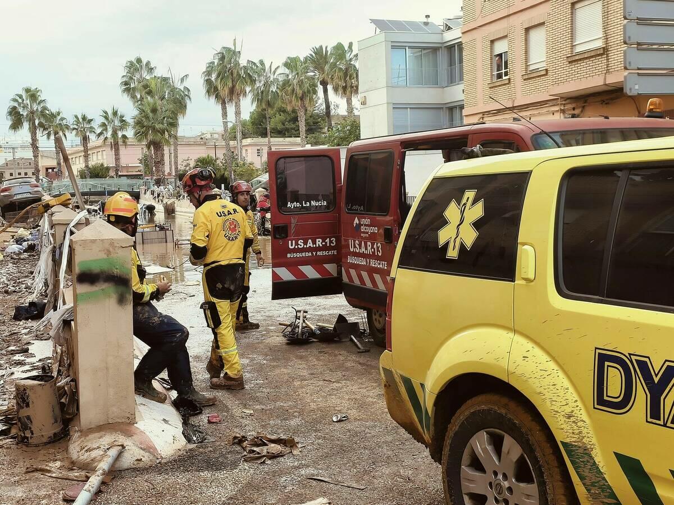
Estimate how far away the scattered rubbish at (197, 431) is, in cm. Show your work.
Endpoints: (182, 420), (212, 440)
Physical span ≈ 26.3 cm
Apparent span = √((212 - 182)² + (440 - 420)²) = 36 px
Focal length ≈ 740 px
Depth = focal length × physical span / apparent span = 740 × 26.3 / 36 = 540.6 cm
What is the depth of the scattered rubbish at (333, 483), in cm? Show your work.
Endpoints: (306, 476), (365, 489)
Physical span ≈ 36.1 cm
Apparent span = √((365 - 306)² + (489 - 476)²) = 60 px
Depth = focal length × physical span / apparent span = 740 × 36.1 / 60 = 445.2 cm
